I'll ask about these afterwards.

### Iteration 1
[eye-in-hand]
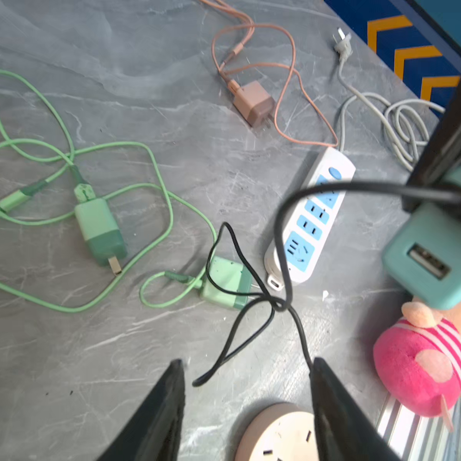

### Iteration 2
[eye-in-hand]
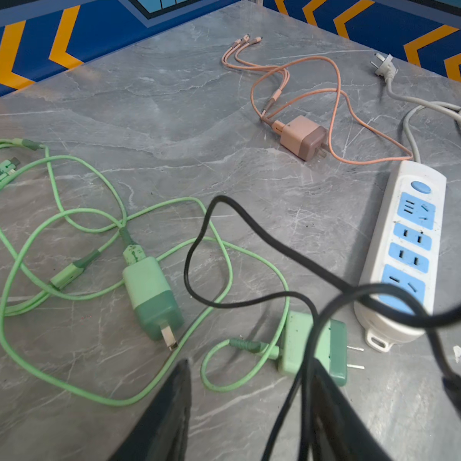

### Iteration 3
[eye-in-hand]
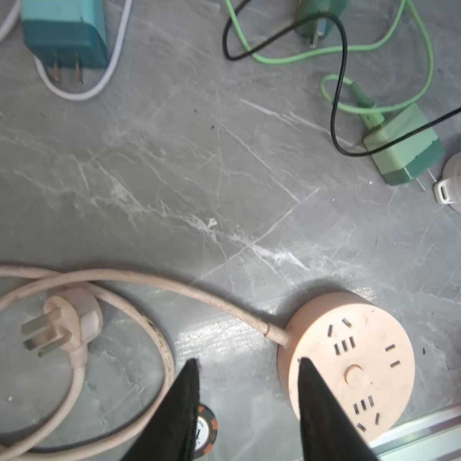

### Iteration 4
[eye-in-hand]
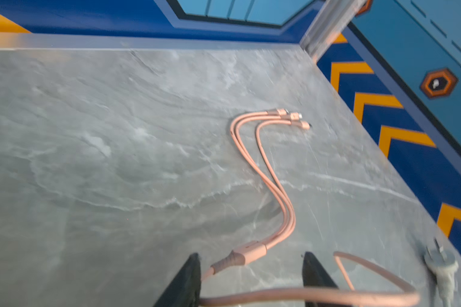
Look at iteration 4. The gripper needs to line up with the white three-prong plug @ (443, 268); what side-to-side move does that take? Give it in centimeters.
23.1 cm right.
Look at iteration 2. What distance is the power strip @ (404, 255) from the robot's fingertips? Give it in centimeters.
19.0 cm.
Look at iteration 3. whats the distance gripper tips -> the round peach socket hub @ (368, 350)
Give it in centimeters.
13.4 cm.
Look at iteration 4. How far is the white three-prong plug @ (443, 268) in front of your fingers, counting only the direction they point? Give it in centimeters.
9.6 cm.
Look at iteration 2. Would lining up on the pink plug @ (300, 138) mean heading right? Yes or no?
Yes.
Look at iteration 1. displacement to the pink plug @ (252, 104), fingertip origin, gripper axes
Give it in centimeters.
0.3 cm right, 6.8 cm up, 30.8 cm forward.
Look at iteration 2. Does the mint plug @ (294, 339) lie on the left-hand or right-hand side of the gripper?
Right.
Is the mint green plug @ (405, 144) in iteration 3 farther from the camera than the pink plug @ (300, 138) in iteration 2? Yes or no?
No.
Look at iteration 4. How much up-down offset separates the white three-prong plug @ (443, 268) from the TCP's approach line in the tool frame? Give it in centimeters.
14.6 cm down.
